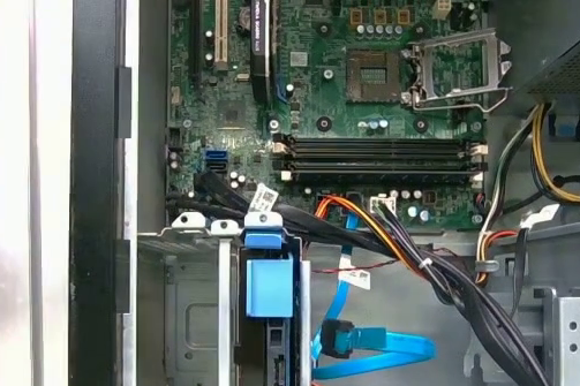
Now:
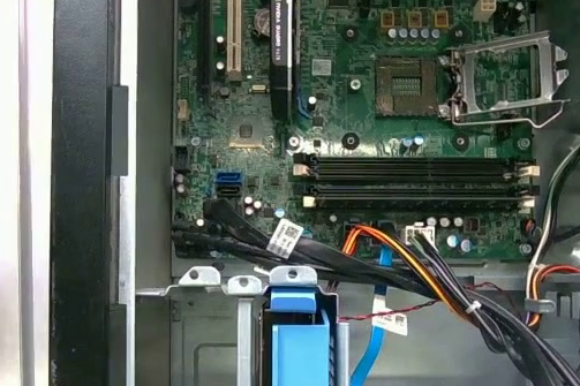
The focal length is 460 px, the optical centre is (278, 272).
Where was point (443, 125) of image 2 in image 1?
[405, 110]
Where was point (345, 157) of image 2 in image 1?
[319, 138]
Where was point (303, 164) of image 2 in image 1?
[281, 142]
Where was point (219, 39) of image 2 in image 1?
[208, 34]
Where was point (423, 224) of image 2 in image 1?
[386, 195]
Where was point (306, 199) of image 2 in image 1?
[283, 174]
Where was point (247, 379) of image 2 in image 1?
[227, 304]
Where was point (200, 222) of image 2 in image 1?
[190, 195]
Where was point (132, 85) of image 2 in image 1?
[134, 66]
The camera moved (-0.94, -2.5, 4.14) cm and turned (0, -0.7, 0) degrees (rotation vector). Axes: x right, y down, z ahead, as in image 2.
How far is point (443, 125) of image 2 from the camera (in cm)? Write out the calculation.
Same point in image 1: (405, 110)
Lens distortion: small
Without the rotation = (405, 110) rotated by (0, 0.7, 0) degrees = (411, 109)
Shift in x = 411 - 443 = -32 px
Pixels from centre = 411 - 278 = 133 px
Depth = (focal length * move right - pixels from centre * move ahead) / shift = (460 * (-0.94) - 133 * 4.14) / (-32) = (-432.4 - 550.62) / (-32) = -983.02 / (-32) = 30.7 cm
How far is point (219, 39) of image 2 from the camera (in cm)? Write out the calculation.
Same point in image 1: (208, 34)
Lens distortion: small
Without the rotation = (208, 34) rotated by (0, 0.7, 0) degrees = (214, 34)
Shift in x = 214 - 219 = -5 px, too small to triangulate
Depth ≈ 30.3 cm
